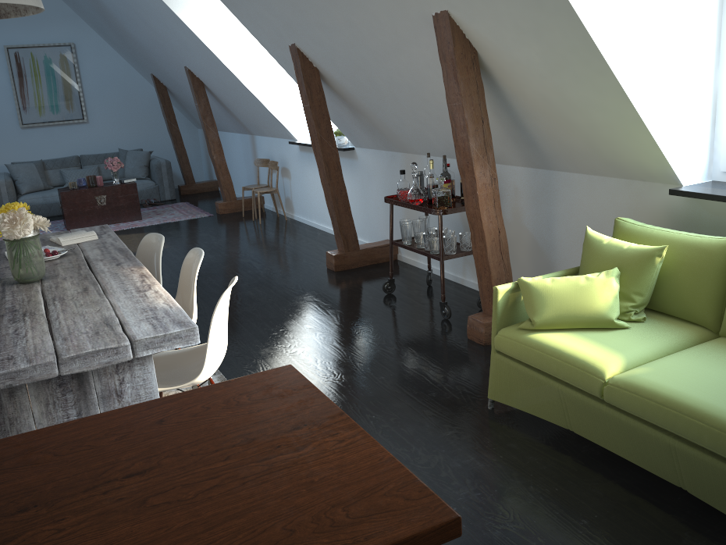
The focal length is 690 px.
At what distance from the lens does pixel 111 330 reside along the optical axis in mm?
2423

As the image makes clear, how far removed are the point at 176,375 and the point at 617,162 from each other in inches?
96.0

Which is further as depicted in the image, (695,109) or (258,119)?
(258,119)

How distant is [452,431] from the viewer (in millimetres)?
3141

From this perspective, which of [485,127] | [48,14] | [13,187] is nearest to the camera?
[485,127]

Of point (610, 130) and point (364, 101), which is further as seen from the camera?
point (364, 101)

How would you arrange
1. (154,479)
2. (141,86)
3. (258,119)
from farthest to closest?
(141,86)
(258,119)
(154,479)

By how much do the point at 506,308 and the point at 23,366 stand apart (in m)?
2.02

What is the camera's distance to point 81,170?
1028 cm

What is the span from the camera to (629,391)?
99.5 inches

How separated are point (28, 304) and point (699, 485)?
2624mm

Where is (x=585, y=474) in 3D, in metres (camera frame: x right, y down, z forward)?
(0.88, 0.80, 2.74)

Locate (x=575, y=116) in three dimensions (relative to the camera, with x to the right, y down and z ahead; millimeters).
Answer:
(1080, -791, 3518)

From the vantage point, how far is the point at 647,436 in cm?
250

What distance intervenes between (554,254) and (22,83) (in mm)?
9164

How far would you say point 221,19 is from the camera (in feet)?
23.3

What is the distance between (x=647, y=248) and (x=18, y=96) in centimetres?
1010

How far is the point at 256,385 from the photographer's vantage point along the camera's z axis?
1.57 metres

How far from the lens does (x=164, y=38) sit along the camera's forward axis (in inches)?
317

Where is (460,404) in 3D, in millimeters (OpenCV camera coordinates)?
(479, 647, 3385)

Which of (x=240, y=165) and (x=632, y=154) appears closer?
(x=632, y=154)

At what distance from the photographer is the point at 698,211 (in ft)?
10.9

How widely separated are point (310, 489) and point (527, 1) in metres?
2.55
